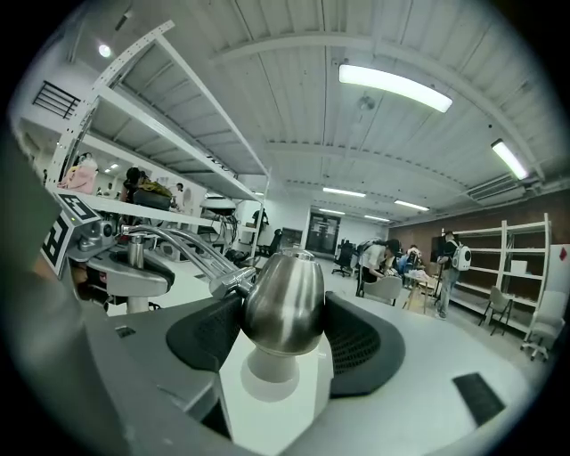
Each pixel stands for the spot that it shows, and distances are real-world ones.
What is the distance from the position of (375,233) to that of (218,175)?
531.4cm

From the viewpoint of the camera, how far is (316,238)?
5008 millimetres

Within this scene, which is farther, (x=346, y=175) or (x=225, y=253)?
(x=346, y=175)

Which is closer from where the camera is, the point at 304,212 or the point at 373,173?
the point at 373,173

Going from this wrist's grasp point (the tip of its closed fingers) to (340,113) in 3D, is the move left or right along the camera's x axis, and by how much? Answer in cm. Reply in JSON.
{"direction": "right", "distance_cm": 80.0}

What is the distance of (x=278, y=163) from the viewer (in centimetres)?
339.3

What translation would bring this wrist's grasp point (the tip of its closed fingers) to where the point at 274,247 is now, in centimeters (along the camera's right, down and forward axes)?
(-25.4, 43.5, 310.5)

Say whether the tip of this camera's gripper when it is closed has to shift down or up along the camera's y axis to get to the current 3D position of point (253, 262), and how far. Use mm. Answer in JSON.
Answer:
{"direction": "down", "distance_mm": 352}

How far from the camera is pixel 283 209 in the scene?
4.925 m

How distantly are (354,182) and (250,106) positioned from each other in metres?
3.191

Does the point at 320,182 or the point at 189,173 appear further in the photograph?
the point at 320,182

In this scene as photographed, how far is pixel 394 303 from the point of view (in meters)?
1.236

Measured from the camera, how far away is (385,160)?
2.081m

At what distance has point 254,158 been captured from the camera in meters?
1.452

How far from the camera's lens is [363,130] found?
66.22 inches

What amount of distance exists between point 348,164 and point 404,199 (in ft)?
8.690

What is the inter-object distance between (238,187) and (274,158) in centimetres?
228.6

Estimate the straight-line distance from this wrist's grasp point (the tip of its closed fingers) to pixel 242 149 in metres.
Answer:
1.551

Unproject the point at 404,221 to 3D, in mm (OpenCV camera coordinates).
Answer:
(4356, -206, 3977)

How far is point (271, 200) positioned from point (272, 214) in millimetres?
513

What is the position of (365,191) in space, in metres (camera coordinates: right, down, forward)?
(2.582, -1.160, 3.900)

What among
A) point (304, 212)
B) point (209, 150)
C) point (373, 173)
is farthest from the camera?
point (304, 212)

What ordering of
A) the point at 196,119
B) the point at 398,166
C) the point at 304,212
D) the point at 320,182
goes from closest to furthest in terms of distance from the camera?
the point at 196,119 → the point at 398,166 → the point at 320,182 → the point at 304,212

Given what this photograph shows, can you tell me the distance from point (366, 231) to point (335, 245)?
130.1 centimetres

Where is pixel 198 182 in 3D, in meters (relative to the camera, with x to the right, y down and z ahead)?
(-1.000, -0.514, 1.342)

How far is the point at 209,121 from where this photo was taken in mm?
876

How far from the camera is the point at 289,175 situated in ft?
13.088
